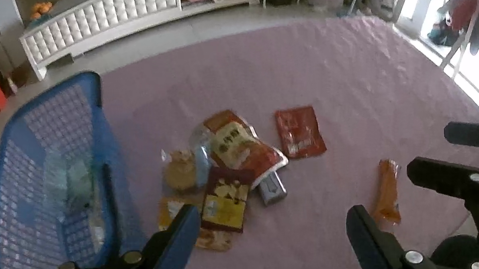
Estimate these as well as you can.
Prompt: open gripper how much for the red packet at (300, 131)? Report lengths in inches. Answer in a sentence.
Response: Edge to edge, the red packet at (300, 131) spans 2.4 in.

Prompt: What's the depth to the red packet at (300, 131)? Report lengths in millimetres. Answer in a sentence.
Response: The red packet at (300, 131) lies at roughly 348 mm from the camera.

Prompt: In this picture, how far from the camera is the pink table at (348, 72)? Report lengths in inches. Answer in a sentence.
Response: Seen from the camera, the pink table at (348, 72) lies at a depth of 17.6 in.

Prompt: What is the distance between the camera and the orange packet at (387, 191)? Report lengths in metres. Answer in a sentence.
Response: Seen from the camera, the orange packet at (387, 191) lies at a depth of 0.282 m.

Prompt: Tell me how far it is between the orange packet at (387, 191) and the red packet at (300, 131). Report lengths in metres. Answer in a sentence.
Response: A straight line from the orange packet at (387, 191) to the red packet at (300, 131) would be 0.145 m long.

